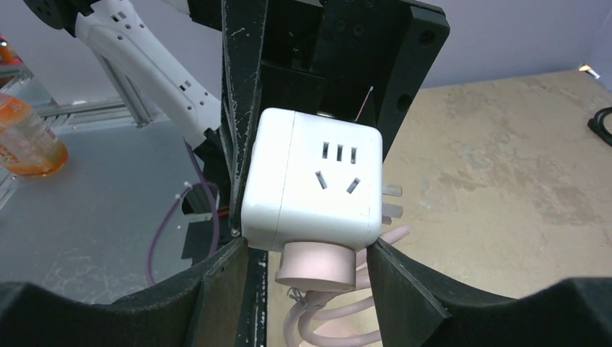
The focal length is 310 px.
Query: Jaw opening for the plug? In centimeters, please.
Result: 5.5
